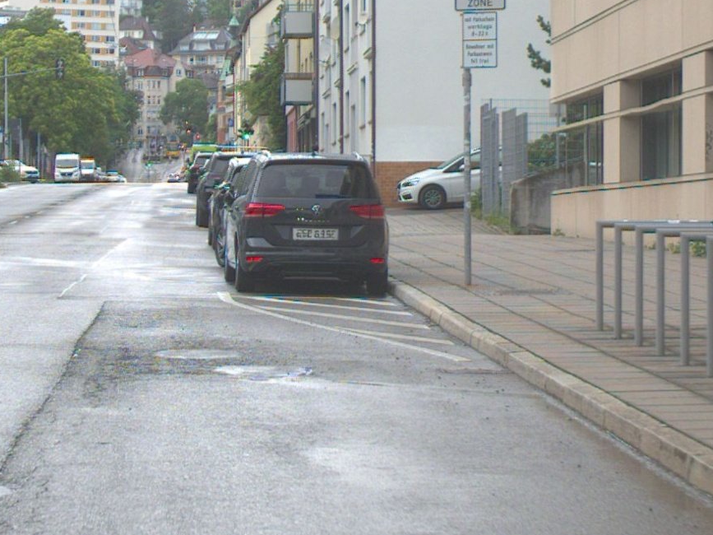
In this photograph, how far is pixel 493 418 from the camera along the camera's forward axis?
16889mm

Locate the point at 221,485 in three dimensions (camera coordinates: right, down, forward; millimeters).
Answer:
(-631, 1011, 13209)

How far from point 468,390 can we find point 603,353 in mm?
2108

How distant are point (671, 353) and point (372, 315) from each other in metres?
7.48

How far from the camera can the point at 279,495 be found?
12.9 m

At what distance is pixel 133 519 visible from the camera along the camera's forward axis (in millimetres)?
11906

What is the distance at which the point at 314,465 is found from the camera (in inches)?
555

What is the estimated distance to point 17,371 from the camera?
64.3 feet

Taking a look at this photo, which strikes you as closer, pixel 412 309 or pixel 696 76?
pixel 412 309

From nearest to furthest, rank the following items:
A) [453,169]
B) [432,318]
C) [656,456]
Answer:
[656,456] → [432,318] → [453,169]

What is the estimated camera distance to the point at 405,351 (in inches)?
884

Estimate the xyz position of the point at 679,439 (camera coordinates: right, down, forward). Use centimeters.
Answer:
(165, 87, 1457)

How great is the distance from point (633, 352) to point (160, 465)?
746 cm

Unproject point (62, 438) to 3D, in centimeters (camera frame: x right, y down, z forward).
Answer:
(-158, 91, 1512)

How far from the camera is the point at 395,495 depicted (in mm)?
13007

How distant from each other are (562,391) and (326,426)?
3325 mm

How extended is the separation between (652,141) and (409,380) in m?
28.4

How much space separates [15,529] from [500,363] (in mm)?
10413

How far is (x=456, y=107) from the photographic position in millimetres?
76815

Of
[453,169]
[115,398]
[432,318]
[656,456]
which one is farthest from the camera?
[453,169]

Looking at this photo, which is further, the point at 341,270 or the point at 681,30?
the point at 681,30

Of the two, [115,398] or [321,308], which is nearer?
[115,398]

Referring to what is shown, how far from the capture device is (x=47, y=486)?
13.0 metres
